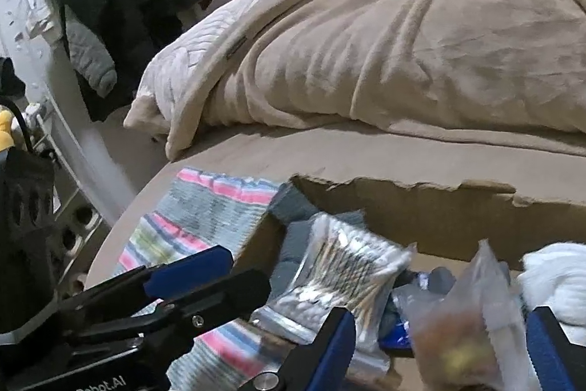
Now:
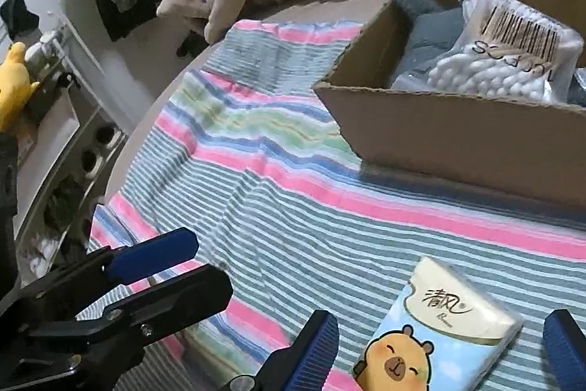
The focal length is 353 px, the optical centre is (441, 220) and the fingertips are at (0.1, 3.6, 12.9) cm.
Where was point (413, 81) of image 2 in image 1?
[268, 313]
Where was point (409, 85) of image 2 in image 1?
[263, 314]
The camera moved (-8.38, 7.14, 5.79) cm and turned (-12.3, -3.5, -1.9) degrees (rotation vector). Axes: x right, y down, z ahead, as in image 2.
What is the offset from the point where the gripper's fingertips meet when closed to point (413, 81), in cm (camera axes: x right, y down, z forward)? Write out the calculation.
In image 1: (268, 313)
Lens distortion: too large to triangulate
Depth ≈ 14.8 cm
Right of the camera ≈ -1.2 cm
Down from the camera ≈ -6.2 cm
Offset = (right, down, depth) - fingertips = (-1.2, -6.2, 14.8) - (0.1, 3.6, 12.9) = (-1.3, -9.8, 1.9) cm
Between the fingers? no
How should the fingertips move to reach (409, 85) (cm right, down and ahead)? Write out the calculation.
In image 1: (263, 314)
Lens distortion: too large to triangulate
Depth ≈ 14.7 cm
Right of the camera ≈ -1.4 cm
Down from the camera ≈ -6.0 cm
Offset = (right, down, depth) - fingertips = (-1.4, -6.0, 14.7) - (0.1, 3.6, 12.9) = (-1.5, -9.6, 1.8) cm
Between the fingers? no
